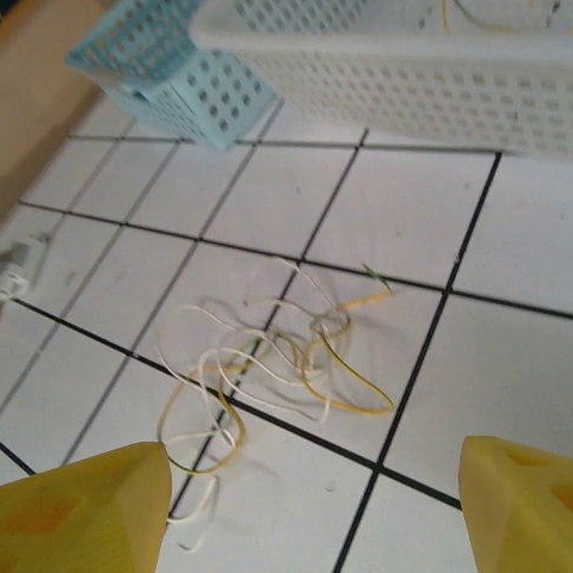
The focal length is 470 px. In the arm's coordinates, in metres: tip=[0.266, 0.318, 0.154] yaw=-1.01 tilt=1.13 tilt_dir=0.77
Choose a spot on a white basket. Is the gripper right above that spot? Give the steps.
White basket: at (566, 88)
Where the gripper would land: (451, 549)
Gap right in the image ~ 0.094 m
Gap up in the image ~ 0.157 m
Image right, in the arm's axes = (cos(yaw), sin(yaw)) = (cos(-1.01), sin(-1.01)) = (0.532, -0.847)
Image up, in the arm's axes = (-sin(yaw), cos(yaw)) = (0.847, 0.532)
Move = gap right * image right + gap up * image up = 0.094 * (0.532, -0.847) + 0.157 * (0.847, 0.532) = (0.183, 0.004) m
New position = tip + move = (0.266, 0.318) + (0.183, 0.004) = (0.449, 0.322) m
Length of the move = sqrt(0.183**2 + 0.004**2) = 0.183 m
Lined up (within 0.02 m)? 0.183 >= 0.02, so no
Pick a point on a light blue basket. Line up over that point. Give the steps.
Light blue basket: at (197, 94)
Where the gripper would land: (451, 549)
Gap right in the image ~ -0.120 m
Gap up in the image ~ 0.311 m
Image right, in the arm's axes = (cos(yaw), sin(yaw)) = (cos(-1.01), sin(-1.01)) = (0.532, -0.847)
Image up, in the arm's axes = (-sin(yaw), cos(yaw)) = (0.847, 0.532)
Move = gap right * image right + gap up * image up = -0.120 * (0.532, -0.847) + 0.311 * (0.847, 0.532) = (0.200, 0.267) m
New position = tip + move = (0.266, 0.318) + (0.200, 0.267) = (0.466, 0.585) m
Length of the move = sqrt(0.200**2 + 0.267**2) = 0.334 m
Already lined up (within 0.02 m)? 0.334 >= 0.02, so no
